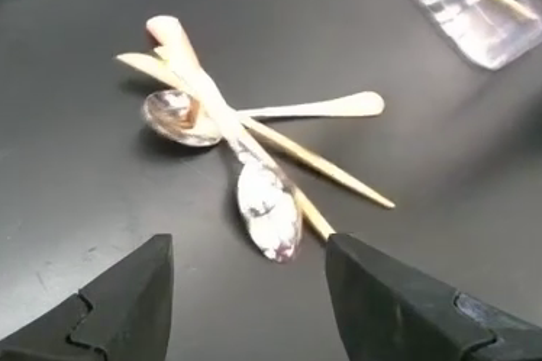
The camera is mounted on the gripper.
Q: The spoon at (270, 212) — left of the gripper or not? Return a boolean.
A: false
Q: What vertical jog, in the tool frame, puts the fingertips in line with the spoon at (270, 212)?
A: 0.072 metres down
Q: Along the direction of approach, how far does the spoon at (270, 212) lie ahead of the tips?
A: 0.182 metres
